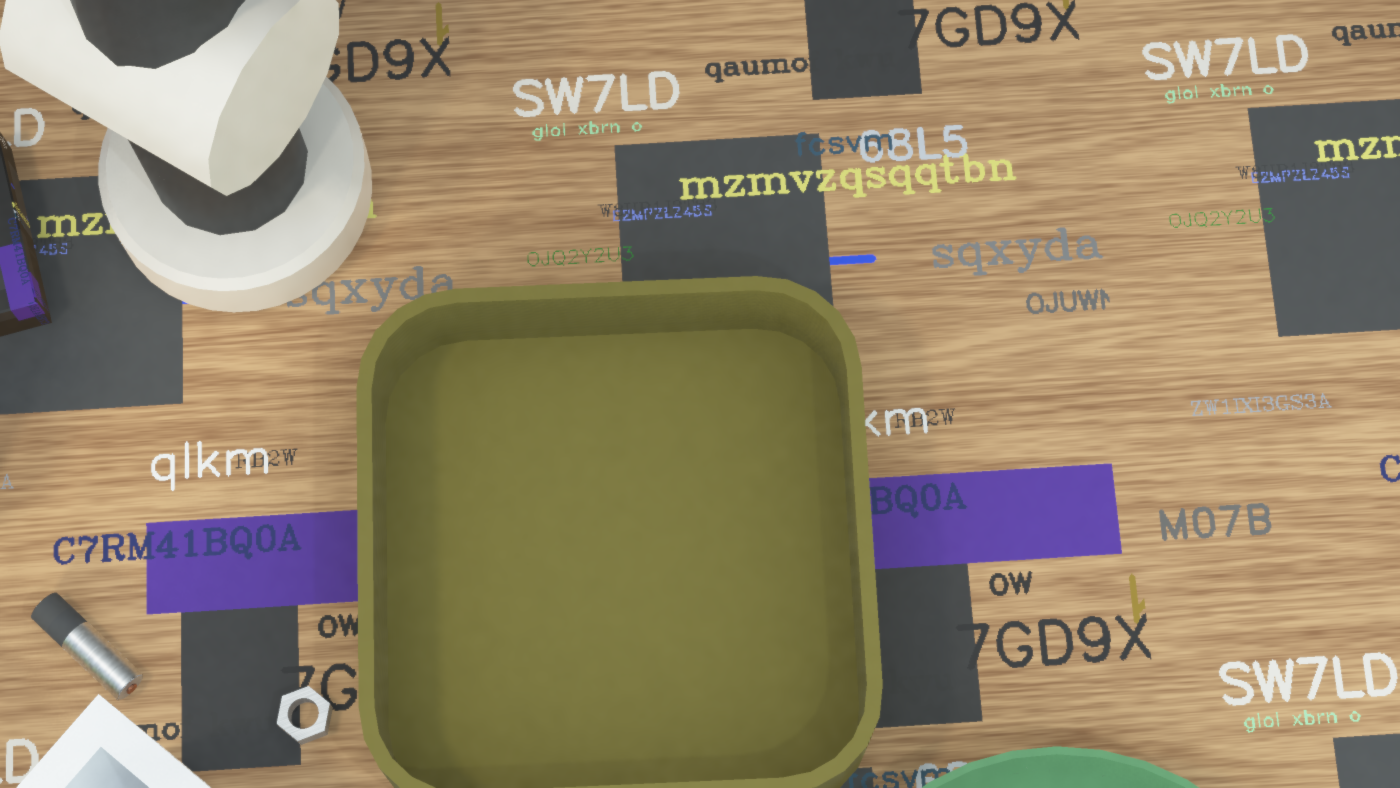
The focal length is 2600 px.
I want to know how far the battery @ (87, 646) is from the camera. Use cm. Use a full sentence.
Relative to the camera, the battery @ (87, 646) sits at a depth of 103.8 cm.
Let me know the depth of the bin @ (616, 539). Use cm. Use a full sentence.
By my estimate, the bin @ (616, 539) is 106.3 cm from the camera.
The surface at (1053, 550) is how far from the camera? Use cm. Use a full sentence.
Along the camera's viewing axis, the surface at (1053, 550) is 106.5 cm out.
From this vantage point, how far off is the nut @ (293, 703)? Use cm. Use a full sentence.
The scene depth at the nut @ (293, 703) is 103.8 cm.
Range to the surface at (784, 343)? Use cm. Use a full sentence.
From the viewpoint of this photo, the surface at (784, 343) is 108.7 cm away.
